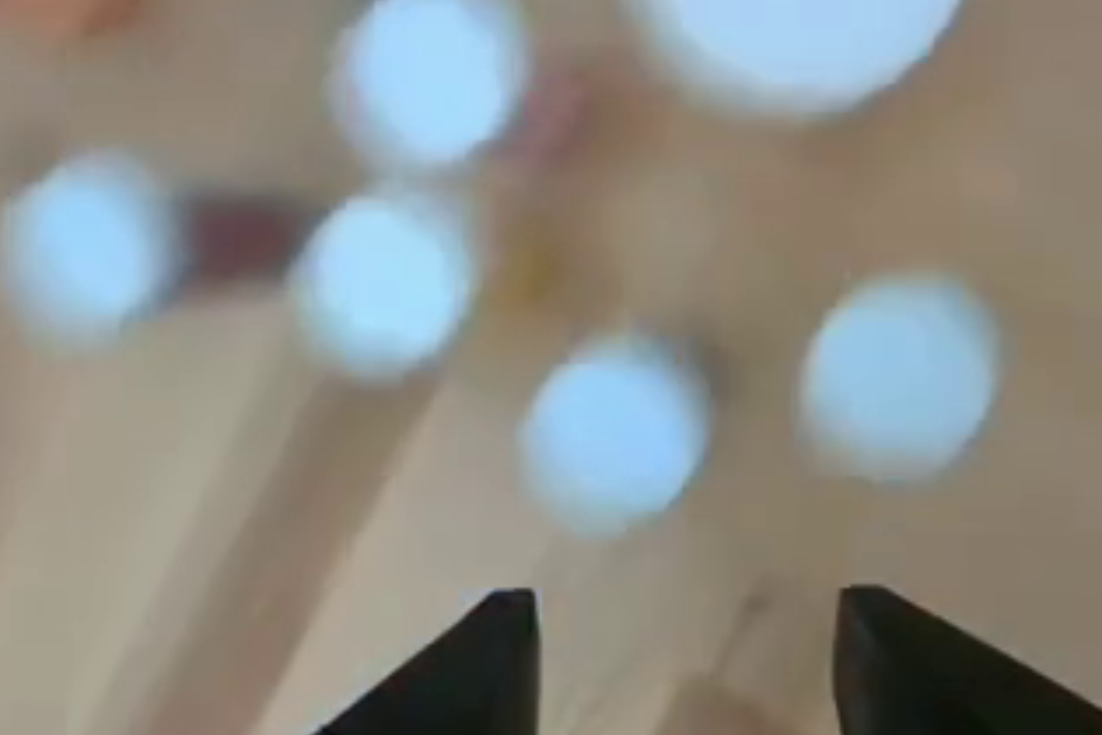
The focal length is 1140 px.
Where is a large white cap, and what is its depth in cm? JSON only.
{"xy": [92, 225], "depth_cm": 18.1}
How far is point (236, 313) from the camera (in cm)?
29.4
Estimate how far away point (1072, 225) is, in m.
0.21
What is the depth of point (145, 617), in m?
0.32
